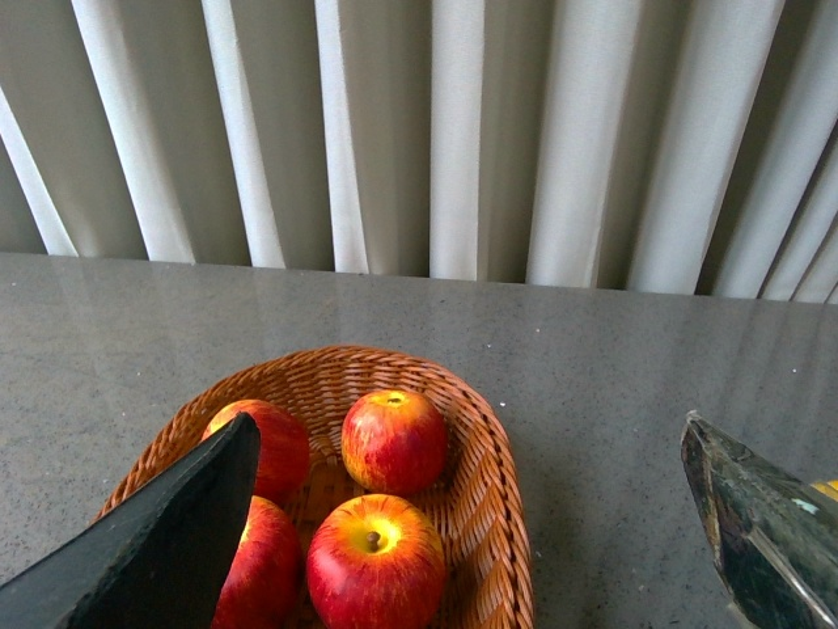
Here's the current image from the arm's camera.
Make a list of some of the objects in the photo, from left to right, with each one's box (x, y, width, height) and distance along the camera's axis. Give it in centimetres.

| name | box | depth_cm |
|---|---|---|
| white curtain | [0, 0, 838, 304] | 61.1 |
| brown wicker basket | [97, 346, 436, 282] | 33.2 |
| red apple | [203, 400, 107, 105] | 32.8 |
| red apple | [211, 497, 93, 132] | 25.4 |
| red apple | [306, 494, 140, 135] | 25.5 |
| red apple | [342, 389, 106, 108] | 33.8 |

